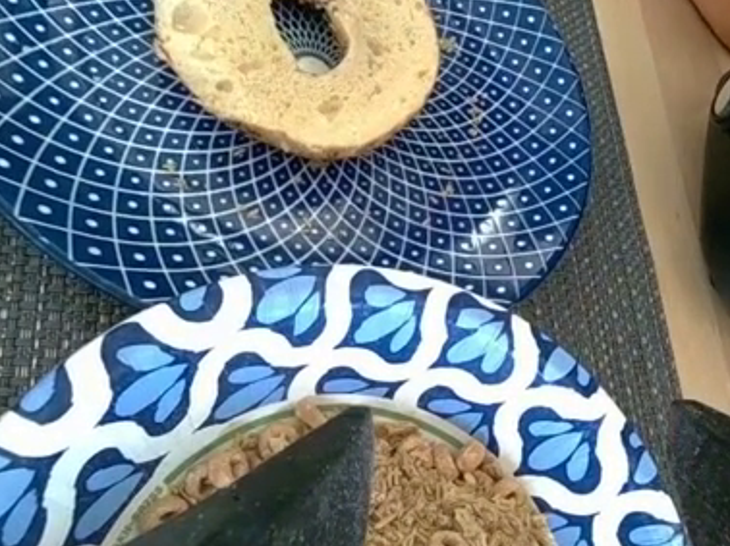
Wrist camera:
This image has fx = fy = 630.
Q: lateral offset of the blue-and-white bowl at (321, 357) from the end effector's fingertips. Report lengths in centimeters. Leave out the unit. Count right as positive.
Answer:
-4.6
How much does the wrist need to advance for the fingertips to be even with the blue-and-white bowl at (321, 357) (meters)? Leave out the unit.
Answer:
0.058
